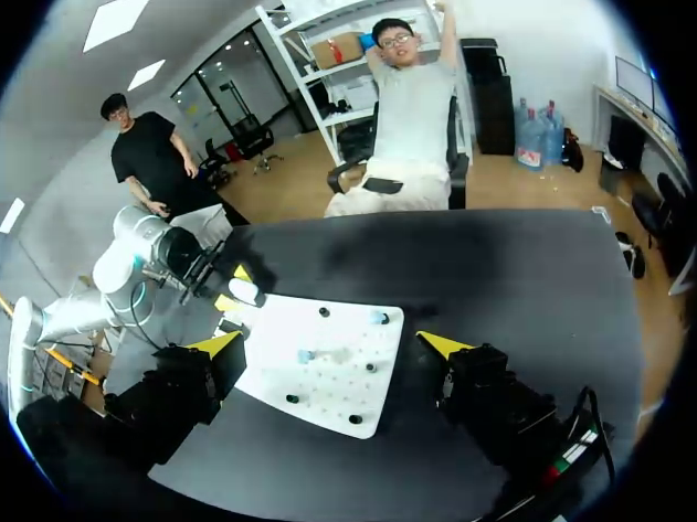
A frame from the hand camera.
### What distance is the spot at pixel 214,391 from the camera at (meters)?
0.068 metres

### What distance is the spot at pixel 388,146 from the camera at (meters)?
0.923 metres

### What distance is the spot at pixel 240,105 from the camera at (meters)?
3.294 metres

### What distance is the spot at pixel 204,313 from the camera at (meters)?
0.399 metres

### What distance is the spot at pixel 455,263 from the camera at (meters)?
0.293 metres

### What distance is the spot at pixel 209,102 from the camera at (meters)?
3.123 metres

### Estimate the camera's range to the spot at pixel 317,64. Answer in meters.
1.216 metres

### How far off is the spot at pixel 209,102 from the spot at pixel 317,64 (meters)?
3.519 metres

